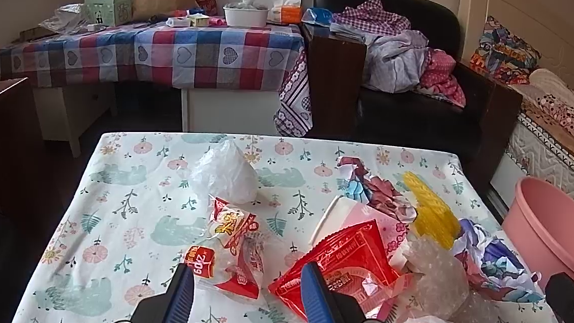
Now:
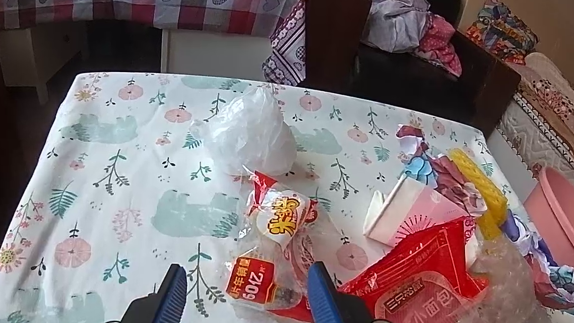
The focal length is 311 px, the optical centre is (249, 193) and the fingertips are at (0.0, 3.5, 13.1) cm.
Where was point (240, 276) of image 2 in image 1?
[191, 257]
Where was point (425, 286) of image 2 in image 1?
[353, 280]
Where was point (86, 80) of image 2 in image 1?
[109, 139]
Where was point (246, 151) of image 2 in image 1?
[216, 186]
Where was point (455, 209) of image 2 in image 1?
[385, 218]
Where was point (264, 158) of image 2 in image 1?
[229, 190]
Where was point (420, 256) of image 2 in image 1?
[340, 253]
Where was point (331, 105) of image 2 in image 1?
[302, 148]
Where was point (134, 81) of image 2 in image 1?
[145, 139]
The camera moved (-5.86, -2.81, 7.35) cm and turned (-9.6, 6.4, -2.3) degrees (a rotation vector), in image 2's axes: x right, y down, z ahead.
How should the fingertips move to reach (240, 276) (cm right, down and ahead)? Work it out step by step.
Match in image 1: (191, 257)
Lens distortion: small
Without the rotation = (191, 257) rotated by (9.6, -6.4, 2.3) degrees = (154, 202)
Disparity in x = 154 - 240 = -86 px
Pixels from centre = 154 - 249 = -95 px
Depth = (focal length × move right - pixels from centre × move ahead) / disparity = (311 × (-5.86) - (-95) × 7.35) / (-86) = (-1822.46 - (-698.25)) / (-86) = -1124.21 / (-86) = 13.1 cm
Right of the camera = (x - centre x) × depth / focal length = (240 - 249) × 13.1 / 311 = -0.4 cm
Down from the camera = (y - centre y) × depth / focal length = (276 - 193) × 13.1 / 311 = 3.5 cm
From the fingertips = (right, down, depth) - fingertips = (-0.4, 3.5, 13.1) - (0.0, 3.5, 13.1) = (-0.4, 0.0, 0.0) cm
Between the fingers? yes
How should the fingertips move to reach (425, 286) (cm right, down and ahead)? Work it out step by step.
Match in image 1: (353, 280)
Lens distortion: too large to triangulate
Estimated depth ≈ 16.6 cm
Right of the camera ≈ 11.0 cm
Down from the camera ≈ 5.9 cm
From the fingertips = (right, down, depth) - fingertips = (11.0, 5.9, 16.6) - (0.0, 3.5, 13.1) = (11.0, 2.4, 3.5) cm
Between the fingers? no
